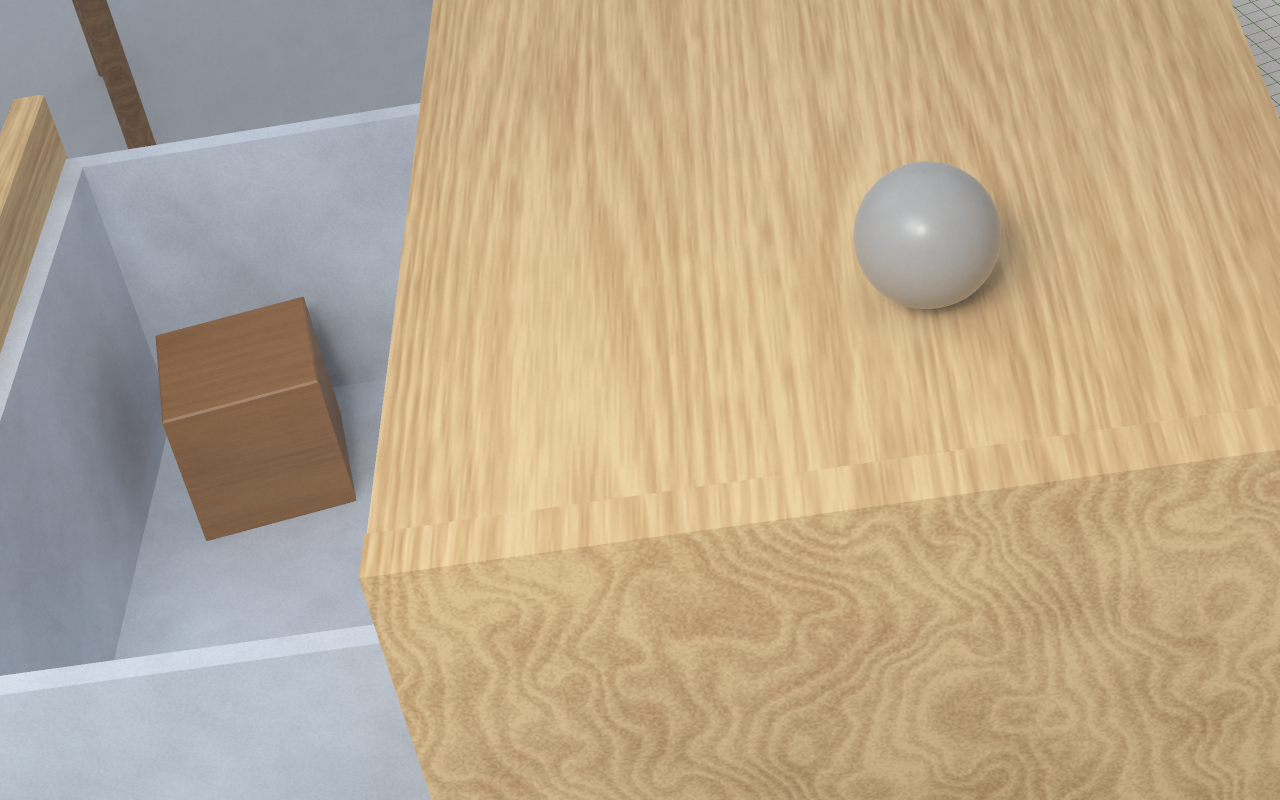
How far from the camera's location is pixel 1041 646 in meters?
0.639

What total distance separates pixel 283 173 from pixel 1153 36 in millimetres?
331

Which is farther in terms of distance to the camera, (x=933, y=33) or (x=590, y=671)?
(x=933, y=33)

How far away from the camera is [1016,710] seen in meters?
0.653

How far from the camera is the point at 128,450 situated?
920 millimetres

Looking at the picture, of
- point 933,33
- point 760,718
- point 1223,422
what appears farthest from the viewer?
point 933,33

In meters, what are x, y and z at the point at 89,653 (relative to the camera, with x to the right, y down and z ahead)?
(-0.189, 0.087, 0.845)

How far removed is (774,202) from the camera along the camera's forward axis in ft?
2.385

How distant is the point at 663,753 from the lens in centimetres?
66.2

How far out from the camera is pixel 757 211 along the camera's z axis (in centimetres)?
72.5

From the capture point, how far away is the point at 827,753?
662mm

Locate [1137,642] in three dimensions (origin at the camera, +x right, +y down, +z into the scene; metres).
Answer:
(0.129, 0.063, 0.638)

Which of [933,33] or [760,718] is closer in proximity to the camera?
[760,718]

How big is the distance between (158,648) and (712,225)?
27.8 cm

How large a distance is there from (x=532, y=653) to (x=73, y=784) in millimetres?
157

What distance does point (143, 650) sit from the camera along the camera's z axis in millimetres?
870

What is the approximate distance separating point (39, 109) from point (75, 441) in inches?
5.06

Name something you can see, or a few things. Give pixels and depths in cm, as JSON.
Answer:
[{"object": "cube", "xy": [253, 419], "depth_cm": 88.5}]
